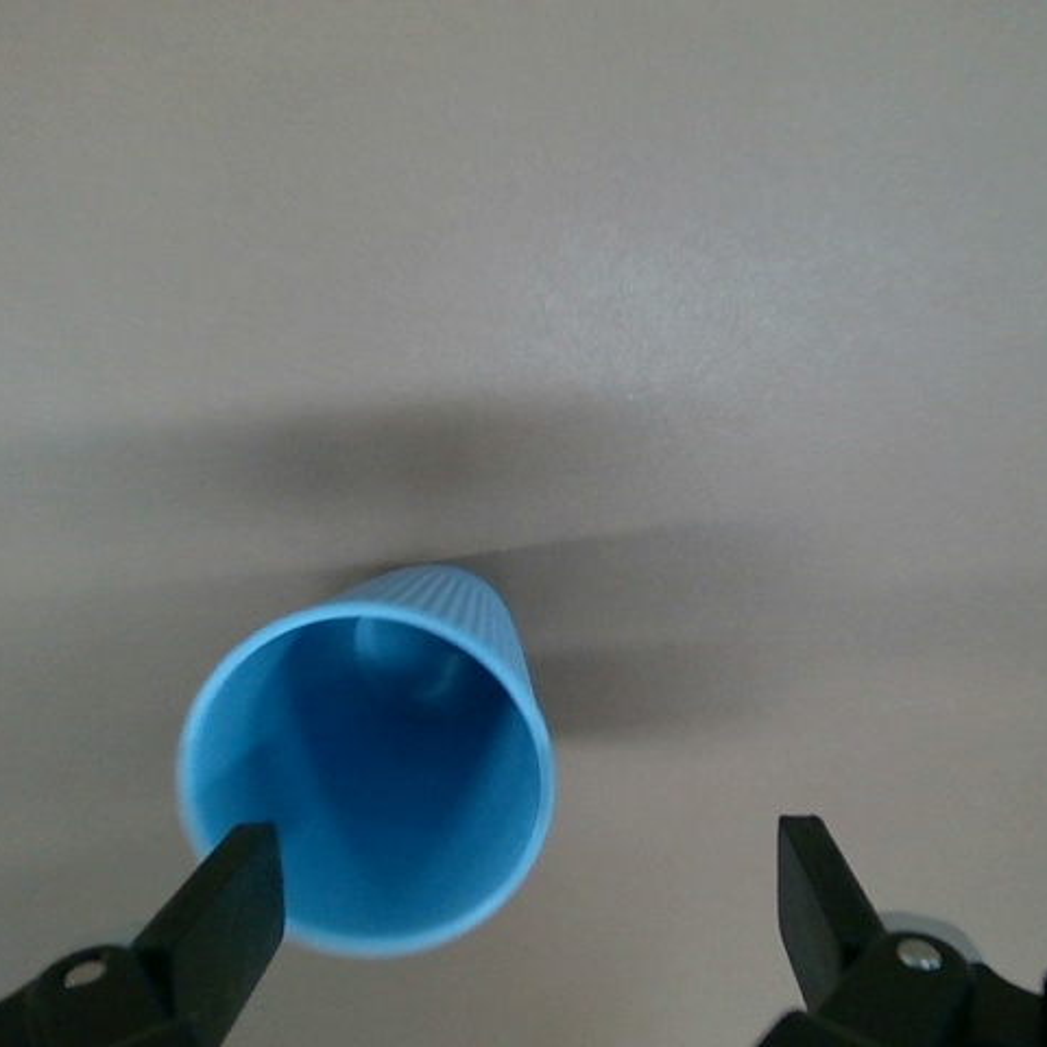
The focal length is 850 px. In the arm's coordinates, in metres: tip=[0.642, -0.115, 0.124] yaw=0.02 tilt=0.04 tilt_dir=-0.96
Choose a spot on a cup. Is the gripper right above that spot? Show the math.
Cup: at (371, 773)
Spot straight below the gripper: (534, 767)
Error right in the image: about -0.052 m
Error up in the image: about -0.027 m
Image right, in the arm's axes = (cos(yaw), sin(yaw)) = (cos(0.02), sin(0.02)) = (1.000, 0.020)
Image up, in the arm's axes = (-sin(yaw), cos(yaw)) = (-0.020, 1.000)
Move = error right * image right + error up * image up = -0.052 * (1.000, 0.020) + (-0.027) * (-0.020, 1.000) = (-0.051, -0.028) m
Goal = tip + move = (0.642, -0.115) + (-0.051, -0.028) = (0.591, -0.143) m
Length of the move = sqrt((-0.051)^2 + (-0.028)^2) = 0.058 m
Lined up (within 0.02 m)? 0.058 >= 0.02, so no
